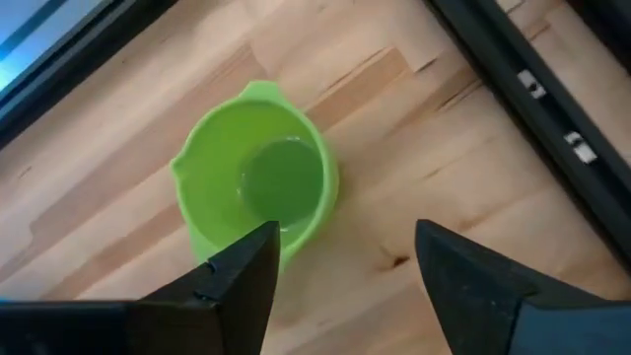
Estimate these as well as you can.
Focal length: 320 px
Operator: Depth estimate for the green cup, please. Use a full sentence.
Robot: The green cup has a depth from the camera of 0.200 m.
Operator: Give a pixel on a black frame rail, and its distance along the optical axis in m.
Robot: (x=552, y=89), 0.151 m
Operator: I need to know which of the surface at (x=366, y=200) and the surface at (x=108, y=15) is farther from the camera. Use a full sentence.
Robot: Looking at the surface at (x=366, y=200) and the surface at (x=108, y=15), the one further back is the surface at (x=108, y=15).
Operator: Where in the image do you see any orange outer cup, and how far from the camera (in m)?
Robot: I can't tell, because I don't see any orange outer cup.
